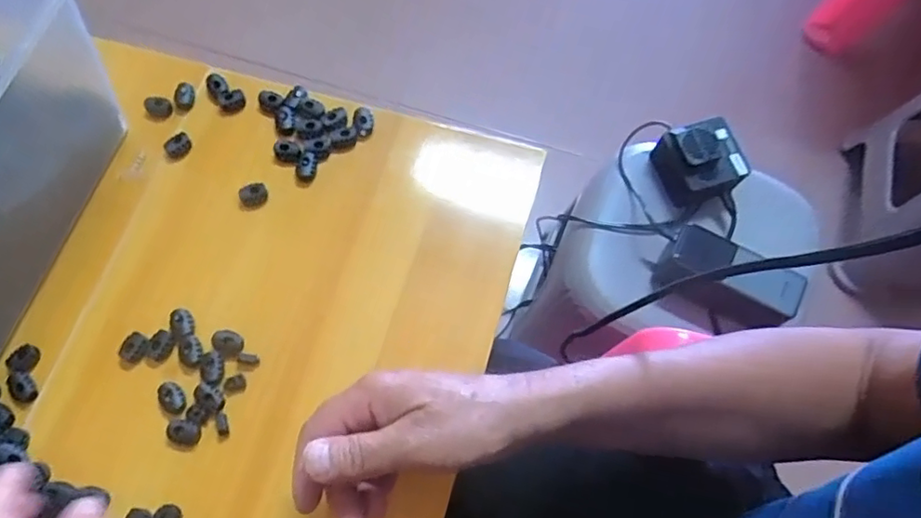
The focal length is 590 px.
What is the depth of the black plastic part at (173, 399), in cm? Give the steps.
Endpoints: (172, 381), (172, 415)
Physical span ~ 2.4 cm
Span in the image = 415 - 381 = 34 px
Distance from the camera = focal length * physical span / span in the image = 590 * 2.4 / 34 = 41.6 cm
